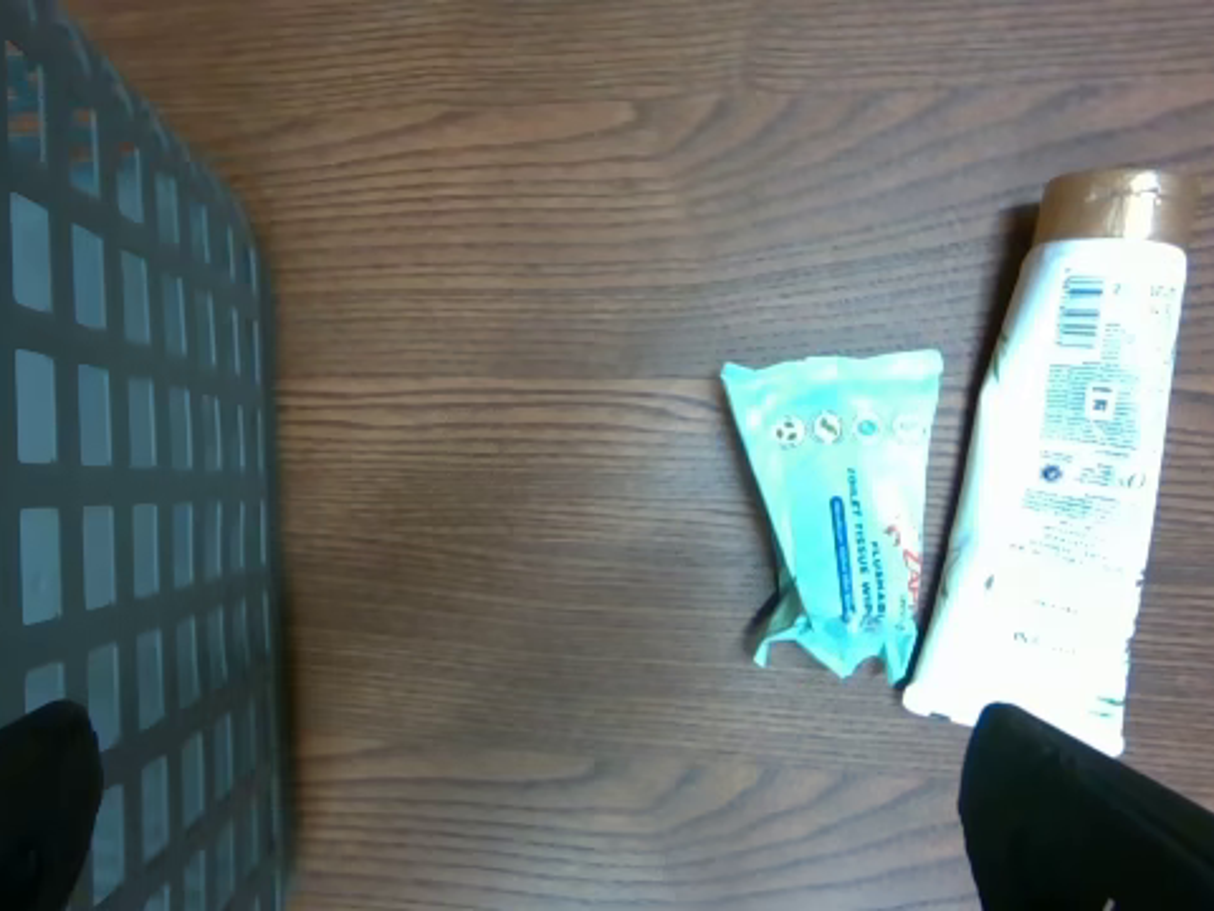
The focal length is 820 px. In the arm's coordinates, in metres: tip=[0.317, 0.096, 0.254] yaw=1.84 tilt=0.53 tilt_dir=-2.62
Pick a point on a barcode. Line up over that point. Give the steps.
Barcode: pixel (1083, 287)
Where the gripper would land: (604, 573)
Offset right in the picture ≈ 0.173 m
Offset up in the picture ≈ 0.110 m
Picture right, in the arm's axes = (cos(yaw), sin(yaw)) = (cos(1.84), sin(1.84)) = (-0.266, 0.964)
Picture up, in the arm's axes = (-sin(yaw), cos(yaw)) = (-0.964, -0.266)
Move = offset right × picture right + offset up × picture up = 0.173 × (-0.266, 0.964) + 0.110 × (-0.964, -0.266) = (-0.152, 0.138) m
New position = tip + move = (0.317, 0.096) + (-0.152, 0.138) = (0.165, 0.234) m
Length of the move = √((-0.152)² + 0.138²) = 0.205 m
Lined up before moving (within 0.02 m)? 0.205 ≥ 0.02, so no
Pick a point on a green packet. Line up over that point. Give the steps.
Green packet: pixel (830, 413)
Where the gripper would land: (604, 573)
Offset right in the picture ≈ 0.088 m
Offset up in the picture ≈ 0.066 m
Picture right, in the arm's axes = (cos(yaw), sin(yaw)) = (cos(1.84), sin(1.84)) = (-0.266, 0.964)
Picture up, in the arm's axes = (-sin(yaw), cos(yaw)) = (-0.964, -0.266)
Move = offset right × picture right + offset up × picture up = 0.088 × (-0.266, 0.964) + 0.066 × (-0.964, -0.266) = (-0.087, 0.067) m
New position = tip + move = (0.317, 0.096) + (-0.087, 0.067) = (0.230, 0.163) m
Length of the move = √((-0.087)² + 0.067²) = 0.110 m
Lined up before moving (within 0.02 m)? 0.110 ≥ 0.02, so no
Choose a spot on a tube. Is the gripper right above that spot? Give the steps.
Tube: pixel (1028, 646)
Where the gripper would land: (604, 573)
Offset right in the picture ≈ 0.160 m
Offset up in the picture ≈ -0.022 m
Picture right, in the arm's axes = (cos(yaw), sin(yaw)) = (cos(1.84), sin(1.84)) = (-0.266, 0.964)
Picture up, in the arm's axes = (-sin(yaw), cos(yaw)) = (-0.964, -0.266)
Move = offset right × picture right + offset up × picture up = 0.160 × (-0.266, 0.964) + (-0.022) × (-0.964, -0.266) = (-0.021, 0.160) m
New position = tip + move = (0.317, 0.096) + (-0.021, 0.160) = (0.296, 0.256) m
Length of the move = √((-0.021)² + 0.160²) = 0.161 m
Lined up (within 0.02 m)? 0.161 ≥ 0.02, so no
